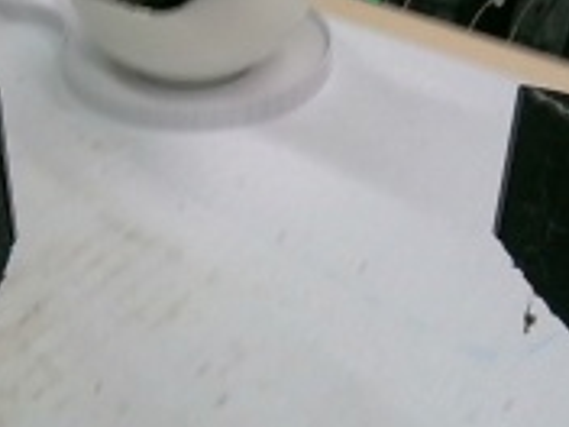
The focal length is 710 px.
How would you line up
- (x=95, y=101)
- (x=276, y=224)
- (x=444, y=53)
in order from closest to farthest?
(x=276, y=224) < (x=95, y=101) < (x=444, y=53)

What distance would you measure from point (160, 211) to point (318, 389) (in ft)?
0.382

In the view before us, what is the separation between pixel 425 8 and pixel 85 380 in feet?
5.096

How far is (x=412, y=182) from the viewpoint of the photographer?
0.348m

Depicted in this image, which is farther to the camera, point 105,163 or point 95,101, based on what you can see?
point 95,101

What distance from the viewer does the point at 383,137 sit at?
378 millimetres

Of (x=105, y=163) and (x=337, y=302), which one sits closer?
(x=337, y=302)

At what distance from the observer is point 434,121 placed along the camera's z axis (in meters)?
0.390

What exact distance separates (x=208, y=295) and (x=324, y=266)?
5.1cm

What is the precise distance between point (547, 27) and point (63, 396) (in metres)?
1.681

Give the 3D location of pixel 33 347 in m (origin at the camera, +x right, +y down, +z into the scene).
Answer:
(-0.095, 0.051, 0.261)

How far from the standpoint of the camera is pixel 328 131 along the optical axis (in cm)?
38.0

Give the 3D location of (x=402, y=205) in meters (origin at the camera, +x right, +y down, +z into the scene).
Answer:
(0.053, -0.004, 0.335)

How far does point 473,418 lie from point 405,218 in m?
0.103

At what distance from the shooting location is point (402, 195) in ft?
1.117

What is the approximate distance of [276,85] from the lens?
0.390 m

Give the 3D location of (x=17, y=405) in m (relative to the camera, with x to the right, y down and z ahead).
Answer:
(-0.094, 0.068, 0.242)

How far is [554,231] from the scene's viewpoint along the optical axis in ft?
0.350

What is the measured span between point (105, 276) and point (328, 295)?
0.303 feet

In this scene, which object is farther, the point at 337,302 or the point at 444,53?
the point at 444,53

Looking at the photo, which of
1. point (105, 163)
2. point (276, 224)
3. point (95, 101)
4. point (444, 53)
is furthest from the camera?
point (444, 53)

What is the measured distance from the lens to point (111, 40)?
14.04 inches

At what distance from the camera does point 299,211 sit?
329 mm
